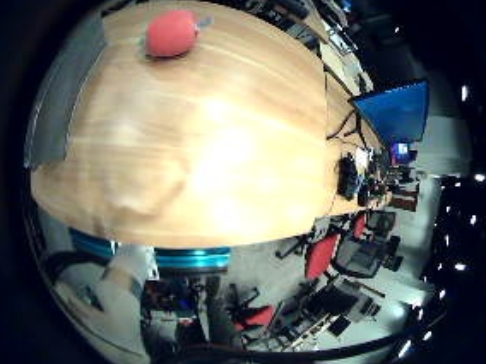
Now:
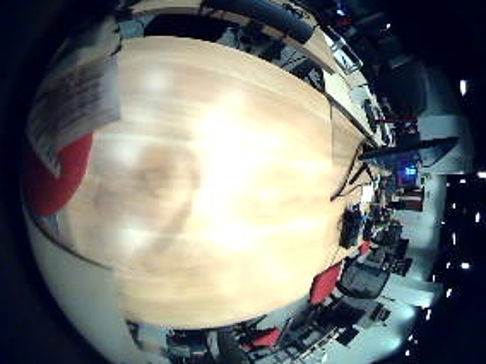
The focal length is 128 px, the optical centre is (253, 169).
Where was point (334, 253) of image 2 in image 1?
[333, 199]
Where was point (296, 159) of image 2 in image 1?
[297, 84]
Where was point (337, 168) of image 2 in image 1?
[332, 116]
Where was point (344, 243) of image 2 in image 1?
[343, 191]
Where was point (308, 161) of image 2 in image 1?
[306, 90]
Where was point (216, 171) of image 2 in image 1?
[241, 69]
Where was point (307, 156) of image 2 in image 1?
[305, 86]
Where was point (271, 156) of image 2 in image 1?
[278, 74]
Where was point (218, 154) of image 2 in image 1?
[243, 61]
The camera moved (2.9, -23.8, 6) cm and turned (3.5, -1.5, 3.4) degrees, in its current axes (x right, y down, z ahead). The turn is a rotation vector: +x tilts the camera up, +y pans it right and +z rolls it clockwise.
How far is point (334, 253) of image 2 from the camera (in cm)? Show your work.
Match in image 1: (333, 199)
Lens distortion: too large to triangulate
Estimated depth ~ 47.6 cm
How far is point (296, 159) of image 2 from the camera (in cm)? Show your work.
Match in image 1: (297, 84)
Lens distortion: too large to triangulate
Estimated depth ~ 30.8 cm
